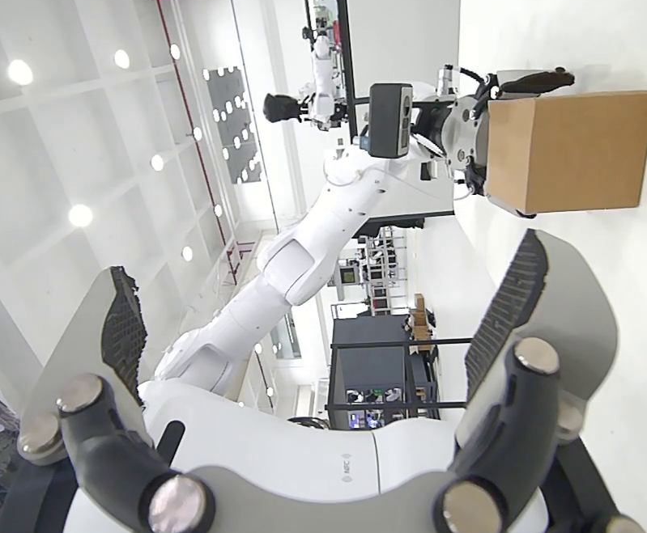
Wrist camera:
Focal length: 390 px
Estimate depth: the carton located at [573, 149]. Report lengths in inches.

It's roughly 10.2 inches from the lens.

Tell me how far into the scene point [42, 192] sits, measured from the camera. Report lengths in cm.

The camera is 393.8 centimetres from point [42, 192].

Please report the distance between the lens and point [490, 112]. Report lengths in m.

Somewhere near 0.314 metres.

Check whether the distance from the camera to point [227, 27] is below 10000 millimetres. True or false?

true

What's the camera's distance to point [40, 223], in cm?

It's roughly 389.9 centimetres from the lens.

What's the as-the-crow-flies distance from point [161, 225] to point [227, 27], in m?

That's roughly 3.559 metres.

